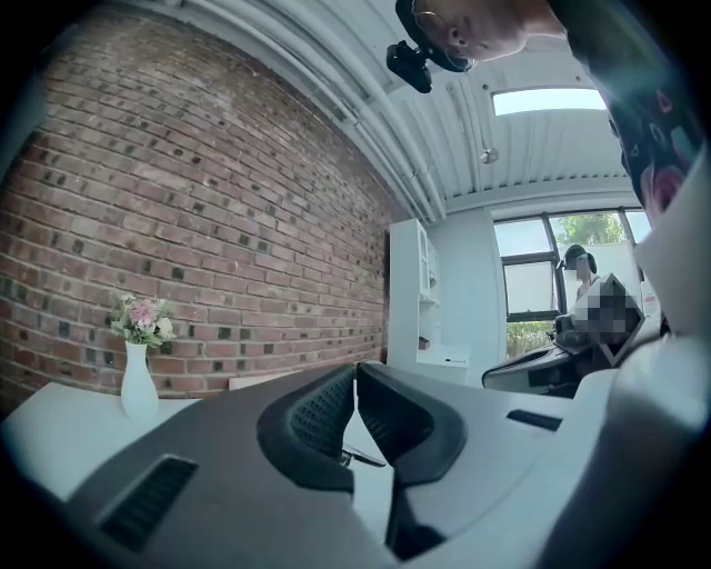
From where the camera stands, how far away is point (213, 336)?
477 mm

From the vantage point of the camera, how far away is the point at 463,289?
84.32 inches

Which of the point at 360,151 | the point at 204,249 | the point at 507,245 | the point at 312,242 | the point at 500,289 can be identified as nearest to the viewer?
the point at 204,249

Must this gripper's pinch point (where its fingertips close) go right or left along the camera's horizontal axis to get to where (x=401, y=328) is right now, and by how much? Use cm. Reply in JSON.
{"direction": "right", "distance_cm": 36.4}

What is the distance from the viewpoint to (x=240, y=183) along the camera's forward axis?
1.885ft

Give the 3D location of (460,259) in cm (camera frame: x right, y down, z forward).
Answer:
(155.2, -33.5, 224.6)

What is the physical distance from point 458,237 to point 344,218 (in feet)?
6.765

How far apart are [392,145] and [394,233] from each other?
0.843 m

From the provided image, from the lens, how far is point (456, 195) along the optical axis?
234.8 cm

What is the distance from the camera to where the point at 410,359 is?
47.29 inches

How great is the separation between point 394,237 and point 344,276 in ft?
2.410

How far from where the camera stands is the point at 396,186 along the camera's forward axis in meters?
1.855

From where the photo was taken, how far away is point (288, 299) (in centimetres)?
74.5

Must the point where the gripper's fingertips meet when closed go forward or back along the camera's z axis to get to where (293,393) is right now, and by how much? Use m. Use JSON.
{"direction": "back", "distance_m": 0.049}

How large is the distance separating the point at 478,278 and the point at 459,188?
56.53 inches

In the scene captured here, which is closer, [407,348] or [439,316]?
[407,348]

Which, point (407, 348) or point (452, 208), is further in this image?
point (452, 208)

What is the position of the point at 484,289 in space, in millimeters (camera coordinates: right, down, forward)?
(1780, 103, 1984)

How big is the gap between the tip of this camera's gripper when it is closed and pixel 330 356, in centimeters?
90.6

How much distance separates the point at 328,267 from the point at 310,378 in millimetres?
915

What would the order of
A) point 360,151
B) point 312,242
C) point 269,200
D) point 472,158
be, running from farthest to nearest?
point 472,158, point 360,151, point 312,242, point 269,200

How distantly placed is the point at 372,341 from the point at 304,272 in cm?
79.4

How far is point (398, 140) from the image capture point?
1337 mm

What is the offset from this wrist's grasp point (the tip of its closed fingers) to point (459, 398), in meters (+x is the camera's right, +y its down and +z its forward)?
(0.034, -0.006, -0.056)

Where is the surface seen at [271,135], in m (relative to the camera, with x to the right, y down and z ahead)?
(-0.452, -0.793, 0.676)

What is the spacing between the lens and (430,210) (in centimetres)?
222.3

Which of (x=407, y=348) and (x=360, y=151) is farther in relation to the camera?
(x=360, y=151)
